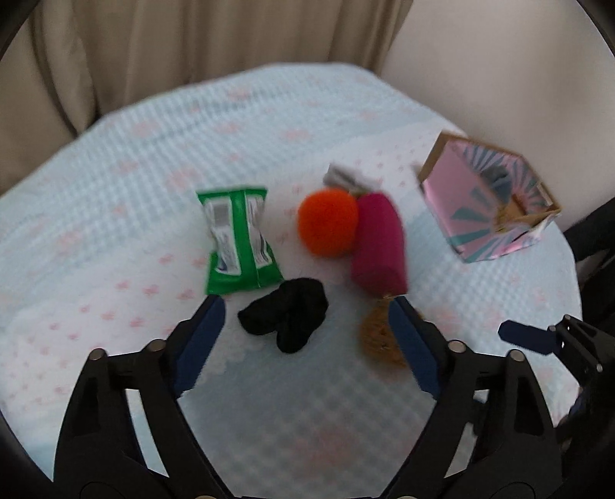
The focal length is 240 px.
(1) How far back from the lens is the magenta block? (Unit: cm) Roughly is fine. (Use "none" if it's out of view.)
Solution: It's 20 cm away.
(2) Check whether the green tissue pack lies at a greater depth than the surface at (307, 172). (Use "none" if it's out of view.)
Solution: nope
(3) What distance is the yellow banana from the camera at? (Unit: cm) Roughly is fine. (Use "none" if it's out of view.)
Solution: none
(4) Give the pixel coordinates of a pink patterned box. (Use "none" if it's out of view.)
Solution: (488, 207)
